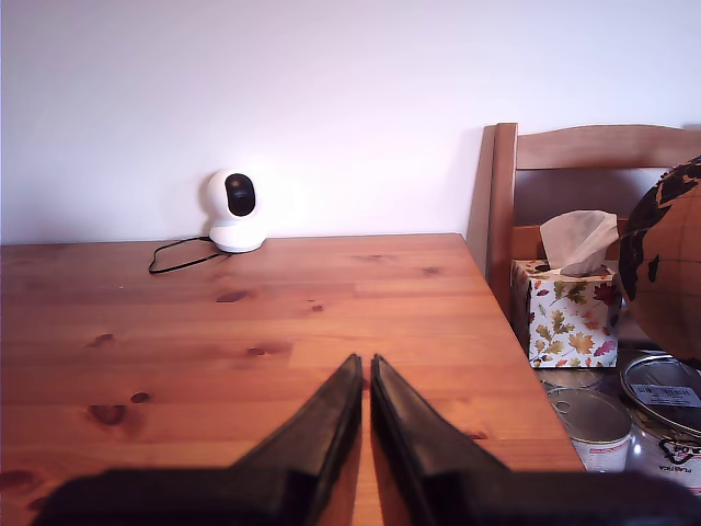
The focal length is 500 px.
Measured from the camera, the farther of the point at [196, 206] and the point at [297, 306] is the point at [196, 206].
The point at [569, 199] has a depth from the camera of 78.1 cm.
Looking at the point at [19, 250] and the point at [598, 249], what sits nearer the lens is the point at [598, 249].
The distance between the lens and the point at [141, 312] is 60.0 cm.
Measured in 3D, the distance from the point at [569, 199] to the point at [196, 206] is 59.0 cm.
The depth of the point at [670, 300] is 52.3 cm.
